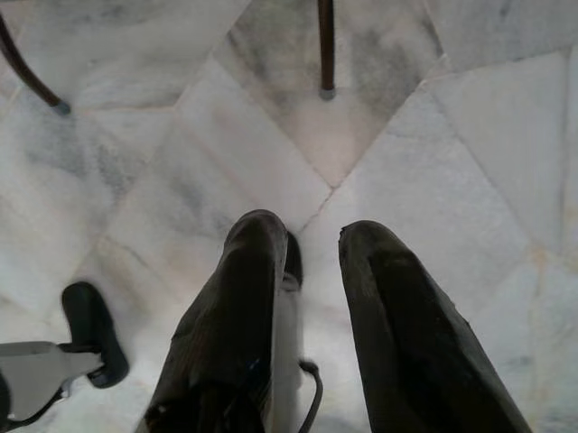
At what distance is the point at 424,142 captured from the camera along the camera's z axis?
606mm

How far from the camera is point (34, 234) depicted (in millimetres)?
658

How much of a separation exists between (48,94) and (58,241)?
0.841 feet

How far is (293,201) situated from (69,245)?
1.363 feet

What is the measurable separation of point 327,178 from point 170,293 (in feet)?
1.14

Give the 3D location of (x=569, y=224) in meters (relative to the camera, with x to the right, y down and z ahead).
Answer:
(0.470, 0.017, 0.605)

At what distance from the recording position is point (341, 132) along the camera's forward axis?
608mm

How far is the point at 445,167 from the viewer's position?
0.61 m

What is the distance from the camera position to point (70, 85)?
0.63 m

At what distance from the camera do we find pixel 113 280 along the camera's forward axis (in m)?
0.66

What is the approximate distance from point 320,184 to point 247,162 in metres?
0.13

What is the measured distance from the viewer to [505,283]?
0.62 metres

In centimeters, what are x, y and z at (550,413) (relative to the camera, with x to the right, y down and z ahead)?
(45.5, 34.8, 63.1)

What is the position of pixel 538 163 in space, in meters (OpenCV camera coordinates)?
(0.415, -0.084, 0.599)

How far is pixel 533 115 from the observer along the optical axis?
0.59 m

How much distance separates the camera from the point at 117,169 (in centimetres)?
63.6

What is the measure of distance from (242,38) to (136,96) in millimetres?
207

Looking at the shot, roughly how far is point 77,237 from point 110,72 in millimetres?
299
